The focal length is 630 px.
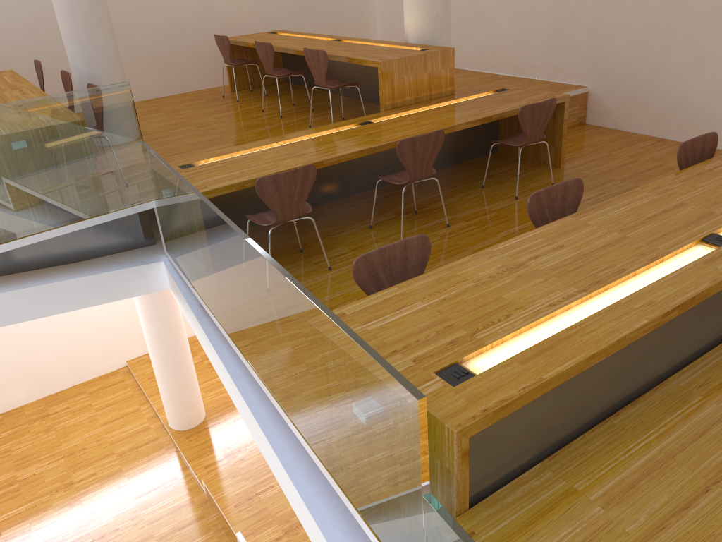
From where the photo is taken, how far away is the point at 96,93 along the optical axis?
3.76 metres

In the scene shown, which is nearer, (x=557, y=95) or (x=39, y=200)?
(x=39, y=200)

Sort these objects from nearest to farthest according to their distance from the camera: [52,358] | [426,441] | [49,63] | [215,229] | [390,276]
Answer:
[426,441]
[390,276]
[215,229]
[49,63]
[52,358]

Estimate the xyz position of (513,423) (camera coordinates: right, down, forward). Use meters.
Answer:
(0.44, 0.44, 1.82)

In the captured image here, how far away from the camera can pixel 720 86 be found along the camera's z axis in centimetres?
525

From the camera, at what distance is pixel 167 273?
4328mm

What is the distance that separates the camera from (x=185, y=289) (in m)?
4.04

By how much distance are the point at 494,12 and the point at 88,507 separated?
681 cm

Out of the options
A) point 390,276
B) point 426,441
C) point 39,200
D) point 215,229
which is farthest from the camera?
point 39,200

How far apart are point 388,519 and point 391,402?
1.67ft

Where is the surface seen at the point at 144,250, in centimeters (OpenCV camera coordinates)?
(-155, -15, 448)

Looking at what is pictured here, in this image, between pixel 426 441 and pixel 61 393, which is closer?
pixel 426 441

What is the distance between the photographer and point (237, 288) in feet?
9.25

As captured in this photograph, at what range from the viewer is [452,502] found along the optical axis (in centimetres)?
178

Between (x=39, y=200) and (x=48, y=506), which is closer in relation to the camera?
(x=39, y=200)

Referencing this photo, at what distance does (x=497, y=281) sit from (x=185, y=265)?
2.18m

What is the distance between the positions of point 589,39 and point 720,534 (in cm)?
552

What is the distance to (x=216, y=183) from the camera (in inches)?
145

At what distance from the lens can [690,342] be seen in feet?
7.57

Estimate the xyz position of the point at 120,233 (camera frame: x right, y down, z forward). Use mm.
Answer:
(-1680, -264, 4376)

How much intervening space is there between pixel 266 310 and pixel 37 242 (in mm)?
2330

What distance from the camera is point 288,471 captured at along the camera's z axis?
278 cm

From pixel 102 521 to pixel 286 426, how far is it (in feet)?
13.6
